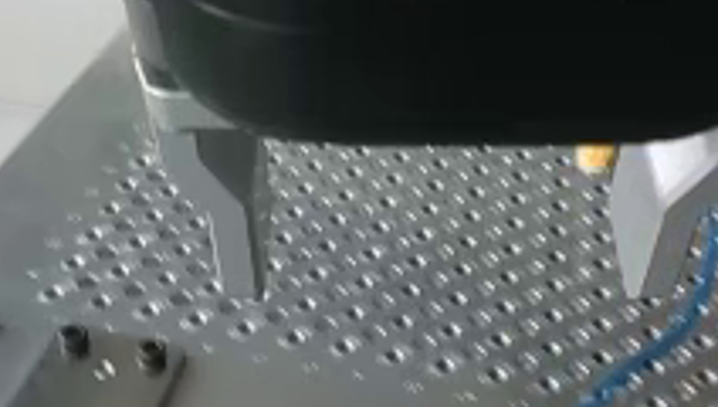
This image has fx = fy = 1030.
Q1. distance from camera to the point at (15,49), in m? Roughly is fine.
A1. 1.72

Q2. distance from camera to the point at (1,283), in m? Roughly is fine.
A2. 0.42

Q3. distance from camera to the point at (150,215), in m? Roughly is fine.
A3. 0.46

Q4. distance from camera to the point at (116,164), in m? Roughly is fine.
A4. 0.49

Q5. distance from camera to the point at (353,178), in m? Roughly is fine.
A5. 0.50

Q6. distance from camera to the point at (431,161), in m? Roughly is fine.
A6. 0.51

